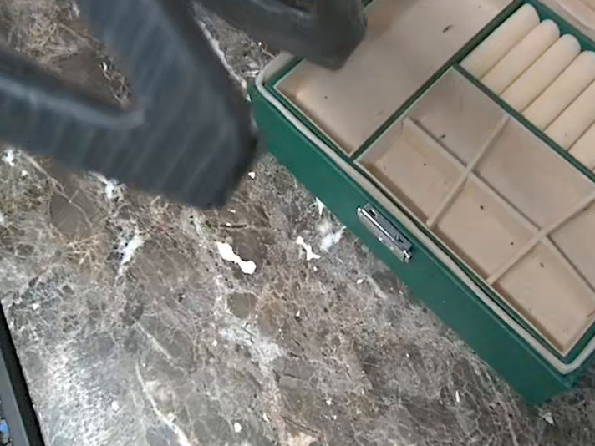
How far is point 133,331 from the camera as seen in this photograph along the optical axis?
345mm

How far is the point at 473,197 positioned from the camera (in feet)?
0.989

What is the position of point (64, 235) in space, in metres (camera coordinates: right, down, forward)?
(-0.148, 0.009, 0.376)

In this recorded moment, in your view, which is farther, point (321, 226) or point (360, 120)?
point (321, 226)

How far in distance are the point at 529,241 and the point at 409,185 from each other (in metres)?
0.070

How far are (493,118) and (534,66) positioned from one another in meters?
0.043

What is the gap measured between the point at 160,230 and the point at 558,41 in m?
0.268

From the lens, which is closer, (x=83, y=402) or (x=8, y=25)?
(x=83, y=402)

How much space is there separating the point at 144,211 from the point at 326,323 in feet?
0.457

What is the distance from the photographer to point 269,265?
0.354 meters

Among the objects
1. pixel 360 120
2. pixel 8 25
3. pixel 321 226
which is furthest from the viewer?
pixel 8 25

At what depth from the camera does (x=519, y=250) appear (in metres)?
0.287

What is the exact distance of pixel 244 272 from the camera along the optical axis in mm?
353

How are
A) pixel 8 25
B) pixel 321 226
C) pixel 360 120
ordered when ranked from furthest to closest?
1. pixel 8 25
2. pixel 321 226
3. pixel 360 120

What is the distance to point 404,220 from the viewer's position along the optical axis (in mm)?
293

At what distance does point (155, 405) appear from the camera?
1.070ft

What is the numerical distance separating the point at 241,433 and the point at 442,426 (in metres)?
0.114

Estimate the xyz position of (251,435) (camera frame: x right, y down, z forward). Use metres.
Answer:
(-0.025, 0.113, 0.314)

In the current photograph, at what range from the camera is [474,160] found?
1.016 ft

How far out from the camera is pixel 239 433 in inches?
12.39

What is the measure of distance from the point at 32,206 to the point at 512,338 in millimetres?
311

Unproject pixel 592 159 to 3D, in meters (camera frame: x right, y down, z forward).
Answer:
(0.163, -0.032, 0.300)
